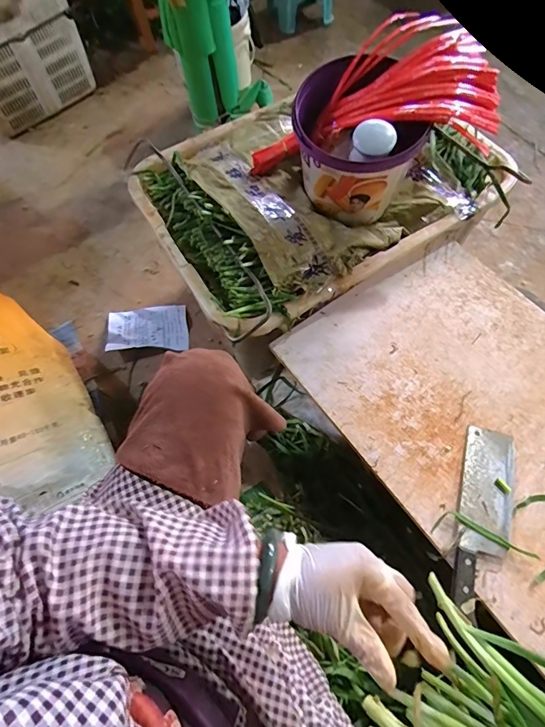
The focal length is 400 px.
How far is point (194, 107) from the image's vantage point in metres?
1.141

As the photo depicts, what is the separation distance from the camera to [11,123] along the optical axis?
1345 mm

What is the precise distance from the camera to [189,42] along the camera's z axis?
97.8cm

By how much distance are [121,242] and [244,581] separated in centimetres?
111.8

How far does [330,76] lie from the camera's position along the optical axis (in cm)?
61.2

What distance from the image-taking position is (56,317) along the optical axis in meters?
1.080

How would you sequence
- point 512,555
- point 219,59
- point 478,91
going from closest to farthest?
point 512,555 < point 478,91 < point 219,59

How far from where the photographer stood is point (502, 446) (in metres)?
0.583

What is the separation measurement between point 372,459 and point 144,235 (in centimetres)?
94.6

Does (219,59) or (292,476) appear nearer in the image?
(292,476)

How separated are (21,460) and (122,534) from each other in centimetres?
53.2

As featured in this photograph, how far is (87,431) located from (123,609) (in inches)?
21.40

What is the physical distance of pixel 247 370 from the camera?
88.9cm

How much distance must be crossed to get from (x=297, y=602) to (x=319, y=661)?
0.326 meters

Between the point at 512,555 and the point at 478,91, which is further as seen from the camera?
the point at 478,91

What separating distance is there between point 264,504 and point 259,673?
272mm

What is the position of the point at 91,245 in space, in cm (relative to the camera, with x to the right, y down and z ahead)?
(-53.4, -34.8, 118.6)

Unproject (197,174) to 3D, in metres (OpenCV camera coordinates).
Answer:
(-0.137, -0.348, 0.737)

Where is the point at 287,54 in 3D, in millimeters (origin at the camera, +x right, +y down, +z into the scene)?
(54, -1145, 1488)

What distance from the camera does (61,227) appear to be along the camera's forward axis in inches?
46.30

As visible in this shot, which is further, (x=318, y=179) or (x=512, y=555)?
(x=318, y=179)

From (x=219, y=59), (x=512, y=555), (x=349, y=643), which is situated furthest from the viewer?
(x=219, y=59)

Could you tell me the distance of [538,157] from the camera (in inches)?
47.09
